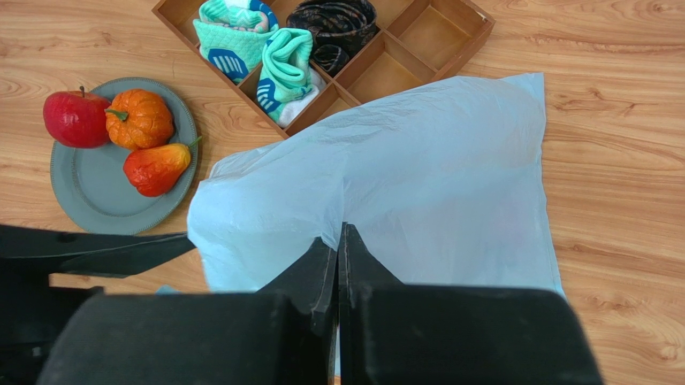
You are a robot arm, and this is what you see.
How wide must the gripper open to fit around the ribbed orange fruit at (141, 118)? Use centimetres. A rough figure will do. About 8cm
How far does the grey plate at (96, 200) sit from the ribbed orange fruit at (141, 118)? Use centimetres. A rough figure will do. About 15cm
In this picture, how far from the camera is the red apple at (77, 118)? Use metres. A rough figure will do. About 0.42m
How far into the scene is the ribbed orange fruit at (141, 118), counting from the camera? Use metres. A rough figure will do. About 0.42m
